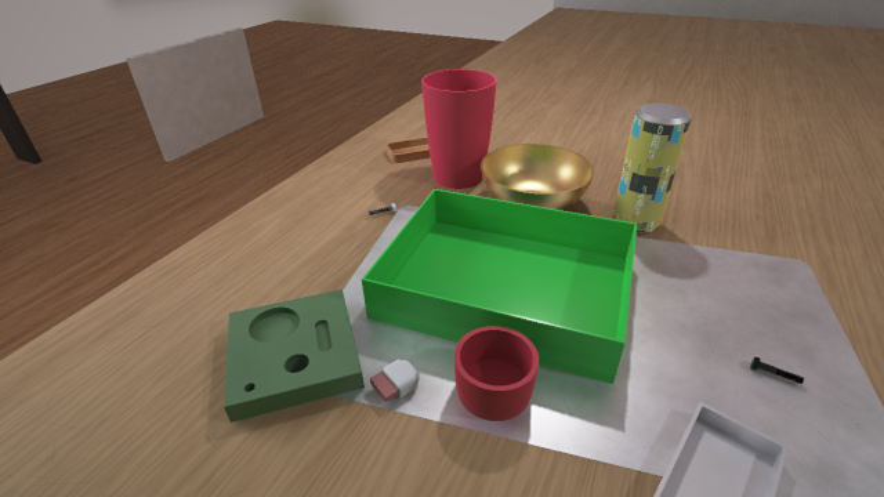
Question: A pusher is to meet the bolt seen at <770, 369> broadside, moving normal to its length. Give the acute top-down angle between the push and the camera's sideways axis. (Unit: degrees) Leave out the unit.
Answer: 56

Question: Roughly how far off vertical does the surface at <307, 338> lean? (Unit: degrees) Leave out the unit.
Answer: 90

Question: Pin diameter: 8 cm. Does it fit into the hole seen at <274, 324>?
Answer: no

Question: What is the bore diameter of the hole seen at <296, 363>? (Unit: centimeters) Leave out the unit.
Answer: 2

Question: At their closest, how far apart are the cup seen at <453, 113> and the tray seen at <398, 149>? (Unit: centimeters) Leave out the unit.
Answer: 4

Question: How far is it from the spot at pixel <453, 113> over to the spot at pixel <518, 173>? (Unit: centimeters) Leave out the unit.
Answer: 12

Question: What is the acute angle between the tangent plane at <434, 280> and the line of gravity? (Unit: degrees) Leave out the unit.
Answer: 90

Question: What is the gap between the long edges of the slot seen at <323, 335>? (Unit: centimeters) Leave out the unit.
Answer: 1

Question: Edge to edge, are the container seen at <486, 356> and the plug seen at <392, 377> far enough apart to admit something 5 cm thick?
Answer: no

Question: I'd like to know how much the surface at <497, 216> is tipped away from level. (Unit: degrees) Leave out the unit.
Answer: 90

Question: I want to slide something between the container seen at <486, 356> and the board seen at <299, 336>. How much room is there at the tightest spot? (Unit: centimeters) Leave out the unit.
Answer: 7

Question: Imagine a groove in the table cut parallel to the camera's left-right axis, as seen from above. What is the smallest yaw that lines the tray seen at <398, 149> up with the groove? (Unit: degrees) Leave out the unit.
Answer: 19

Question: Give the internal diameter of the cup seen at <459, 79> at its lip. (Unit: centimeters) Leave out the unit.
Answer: 9

